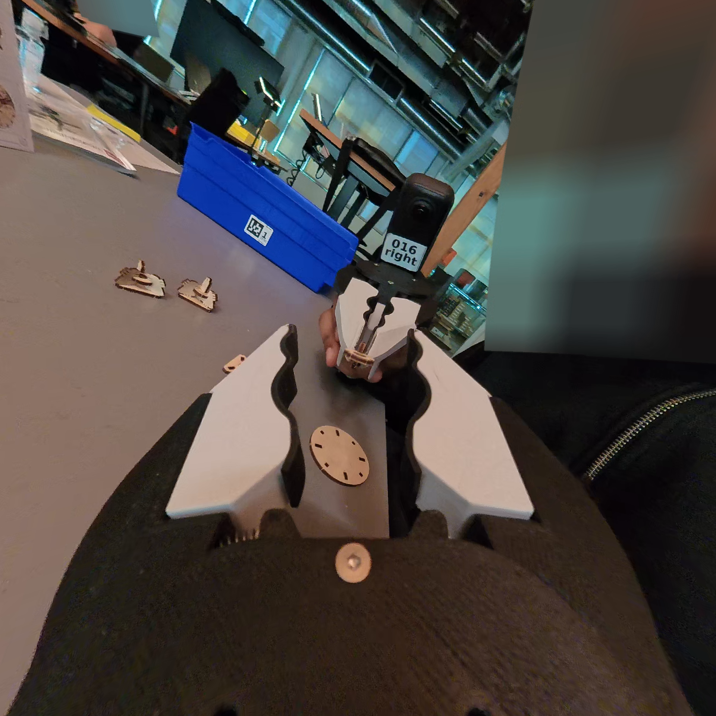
Of the grey desk at column 77, row 387 and the blue bin at column 263, row 217, the more distant from the viewpoint is the blue bin.
The vector from the slotted wooden disc at column 339, row 455 to the blue bin at column 263, row 217 has a length of 40.3 centimetres.
The slotted wooden disc at column 339, row 455 has a depth from the camera of 22.7 centimetres.
Along the camera's viewing axis, point column 112, row 545 is 5.6 centimetres out.
The 3D distance between point column 112, row 545 and point column 242, row 354 comes to 21.1 centimetres.
In camera coordinates, point column 465, row 118 has a depth of 416.4 centimetres.
The nearer to the camera, of point column 100, row 489 and point column 383, row 261, is point column 100, row 489.
Between point column 587, row 451 and point column 96, row 361, the nearer to the camera turns out to be point column 96, row 361.
